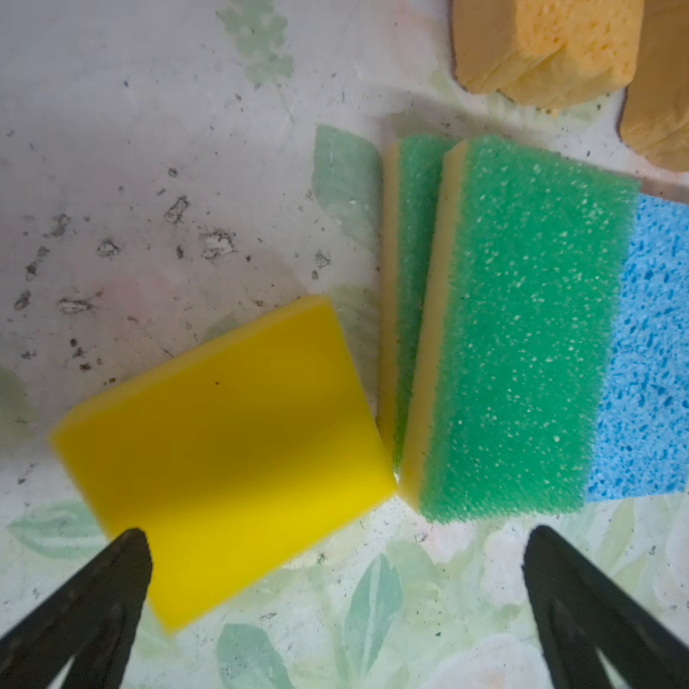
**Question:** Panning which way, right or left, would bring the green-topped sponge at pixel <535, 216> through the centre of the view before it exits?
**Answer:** right

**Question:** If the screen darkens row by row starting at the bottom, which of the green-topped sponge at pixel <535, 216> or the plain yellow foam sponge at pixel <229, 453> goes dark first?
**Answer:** the plain yellow foam sponge

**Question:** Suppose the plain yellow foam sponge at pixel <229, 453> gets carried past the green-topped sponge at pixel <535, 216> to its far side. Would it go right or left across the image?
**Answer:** right

